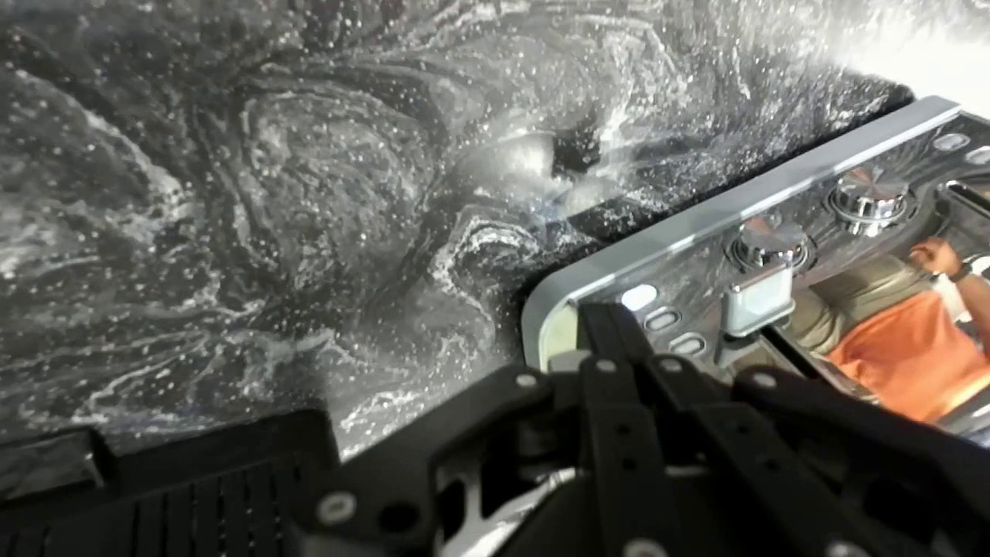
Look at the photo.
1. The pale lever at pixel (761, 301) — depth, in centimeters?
That's 22.1 cm.
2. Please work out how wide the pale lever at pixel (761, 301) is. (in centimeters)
3.1 cm wide.
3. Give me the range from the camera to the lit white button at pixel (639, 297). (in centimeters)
About 25.2 cm from the camera.
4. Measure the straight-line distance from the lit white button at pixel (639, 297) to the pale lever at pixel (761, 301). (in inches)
Approximately 2.0 in.
